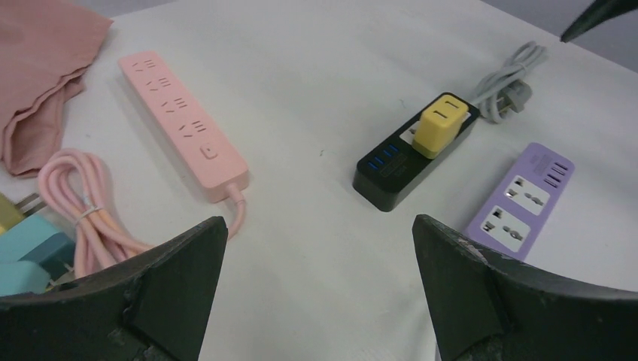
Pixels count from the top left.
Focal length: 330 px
Q: Which is nearer the right edge of the frame, the black power strip seen at 393,168 or the purple power strip seen at 508,222?
A: the purple power strip
Q: Reading the picture as a north-up map, is the purple power strip seen at 508,222 further north than the yellow plug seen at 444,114?
A: no
Q: Poking the purple power strip seen at 508,222 so it drifts away from the black power strip seen at 393,168: left or right side, as the camera sees it?
A: left
